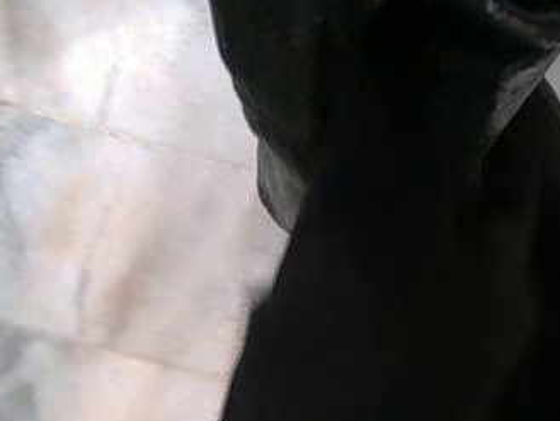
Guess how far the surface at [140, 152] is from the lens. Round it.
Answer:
30 inches
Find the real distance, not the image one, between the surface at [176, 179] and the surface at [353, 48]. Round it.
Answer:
27 inches
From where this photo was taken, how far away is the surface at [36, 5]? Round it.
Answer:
31 inches
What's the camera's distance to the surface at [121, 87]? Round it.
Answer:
30 inches
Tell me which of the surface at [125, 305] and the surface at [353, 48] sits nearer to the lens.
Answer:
the surface at [353, 48]
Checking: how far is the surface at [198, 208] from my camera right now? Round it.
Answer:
29 inches
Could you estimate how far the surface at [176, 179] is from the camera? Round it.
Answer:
29 inches
